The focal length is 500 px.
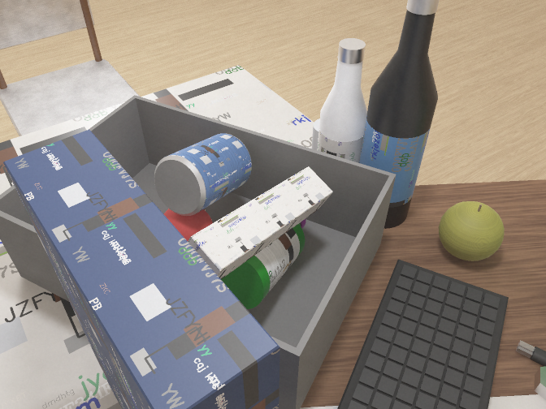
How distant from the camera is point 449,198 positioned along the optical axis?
72.2 centimetres

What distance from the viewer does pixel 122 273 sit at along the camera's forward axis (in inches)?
9.39

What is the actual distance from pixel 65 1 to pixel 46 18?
0.09 meters

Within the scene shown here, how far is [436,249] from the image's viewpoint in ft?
2.14

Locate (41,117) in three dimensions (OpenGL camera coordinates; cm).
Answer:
(-81.5, 30.8, -173.6)

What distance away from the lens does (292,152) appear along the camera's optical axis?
2.033ft

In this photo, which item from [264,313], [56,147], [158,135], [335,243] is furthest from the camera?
[158,135]

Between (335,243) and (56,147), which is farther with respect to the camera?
(335,243)

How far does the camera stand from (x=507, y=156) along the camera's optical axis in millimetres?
2316

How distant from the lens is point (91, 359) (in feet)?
1.76

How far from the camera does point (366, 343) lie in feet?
1.76

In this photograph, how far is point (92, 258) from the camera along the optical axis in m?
0.24

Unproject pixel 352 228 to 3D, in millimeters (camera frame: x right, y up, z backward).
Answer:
(104, -31, -655)

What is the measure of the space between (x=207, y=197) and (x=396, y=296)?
0.801 feet

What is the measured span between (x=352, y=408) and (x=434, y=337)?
0.416 ft

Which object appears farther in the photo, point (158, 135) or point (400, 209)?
point (158, 135)

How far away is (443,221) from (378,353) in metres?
0.20
